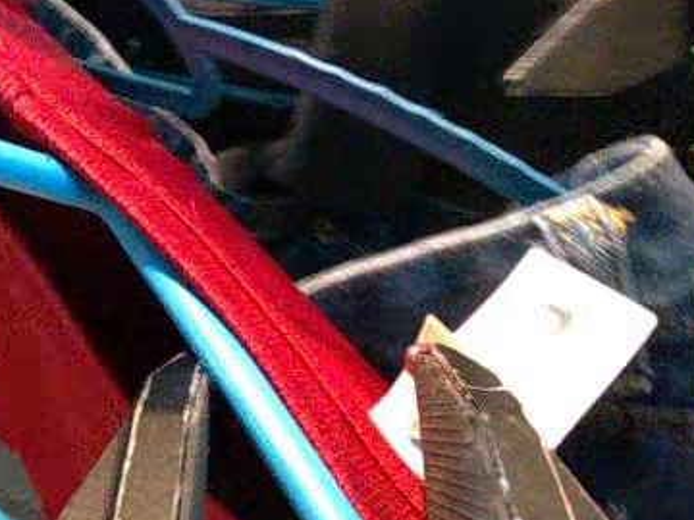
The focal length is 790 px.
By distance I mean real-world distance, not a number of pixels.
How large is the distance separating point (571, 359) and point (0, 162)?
0.309 ft

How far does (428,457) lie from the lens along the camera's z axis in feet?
0.32

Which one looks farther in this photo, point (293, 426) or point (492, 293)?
point (492, 293)

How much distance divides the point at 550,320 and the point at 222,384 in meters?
0.07

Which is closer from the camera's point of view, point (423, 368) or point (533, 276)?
point (423, 368)

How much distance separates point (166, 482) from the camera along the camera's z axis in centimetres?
7.6

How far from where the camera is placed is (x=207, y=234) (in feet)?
0.36

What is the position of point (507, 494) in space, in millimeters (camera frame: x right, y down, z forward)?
(16, 23, 78)

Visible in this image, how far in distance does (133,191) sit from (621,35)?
0.16 metres

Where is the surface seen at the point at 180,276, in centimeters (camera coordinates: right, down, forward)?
(-2.3, 0.2, 10.5)

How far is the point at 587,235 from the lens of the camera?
0.15 metres

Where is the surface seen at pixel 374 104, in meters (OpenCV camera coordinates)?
(0.007, -0.038, 0.195)

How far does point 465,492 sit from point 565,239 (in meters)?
0.08

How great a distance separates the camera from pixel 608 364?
135 millimetres

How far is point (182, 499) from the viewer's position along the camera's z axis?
0.245ft

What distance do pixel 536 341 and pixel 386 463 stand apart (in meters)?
0.04

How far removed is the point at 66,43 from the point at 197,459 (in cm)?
19.8

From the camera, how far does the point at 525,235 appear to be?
0.15m

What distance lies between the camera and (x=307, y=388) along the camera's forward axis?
10.4 cm

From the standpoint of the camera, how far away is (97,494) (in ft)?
0.24
